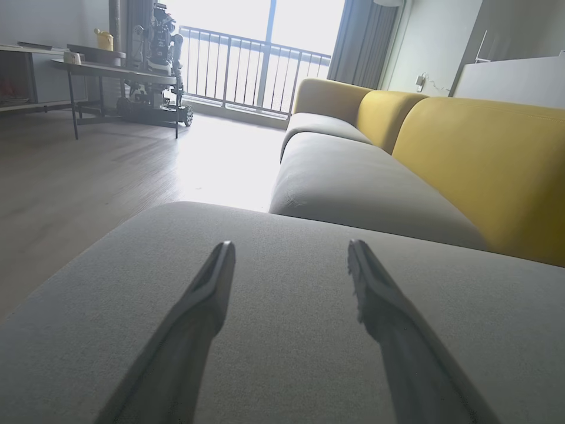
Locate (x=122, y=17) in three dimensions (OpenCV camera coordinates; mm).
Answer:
(-1554, -1885, 2687)

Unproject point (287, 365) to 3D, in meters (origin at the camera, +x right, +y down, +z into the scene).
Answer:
(0.004, 0.134, 0.253)

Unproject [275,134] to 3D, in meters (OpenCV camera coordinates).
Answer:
(-0.073, -0.808, 2.980)

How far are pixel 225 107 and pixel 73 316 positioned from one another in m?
3.48

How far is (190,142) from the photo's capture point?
224.9 cm

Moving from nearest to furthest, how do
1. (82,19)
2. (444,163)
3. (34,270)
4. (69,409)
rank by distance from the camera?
(69,409), (34,270), (444,163), (82,19)

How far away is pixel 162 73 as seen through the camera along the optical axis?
2436mm

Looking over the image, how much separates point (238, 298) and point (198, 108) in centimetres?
354.5

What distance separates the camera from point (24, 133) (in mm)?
1803

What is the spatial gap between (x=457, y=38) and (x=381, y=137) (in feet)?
2.52

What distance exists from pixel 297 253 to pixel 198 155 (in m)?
1.74

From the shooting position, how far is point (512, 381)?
0.27 metres

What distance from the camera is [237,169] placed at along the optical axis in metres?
1.87

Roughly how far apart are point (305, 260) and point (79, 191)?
4.206 ft

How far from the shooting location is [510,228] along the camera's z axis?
70.7cm

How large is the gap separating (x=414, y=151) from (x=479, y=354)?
1207 millimetres

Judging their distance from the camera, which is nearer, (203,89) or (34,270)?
(34,270)

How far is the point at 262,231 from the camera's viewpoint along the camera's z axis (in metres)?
0.46

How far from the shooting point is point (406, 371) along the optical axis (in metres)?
0.06

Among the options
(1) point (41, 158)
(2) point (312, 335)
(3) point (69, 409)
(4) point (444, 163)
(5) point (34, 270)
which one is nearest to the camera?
(3) point (69, 409)

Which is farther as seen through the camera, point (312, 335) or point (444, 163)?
point (444, 163)

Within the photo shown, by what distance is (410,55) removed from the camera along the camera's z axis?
7.814 ft
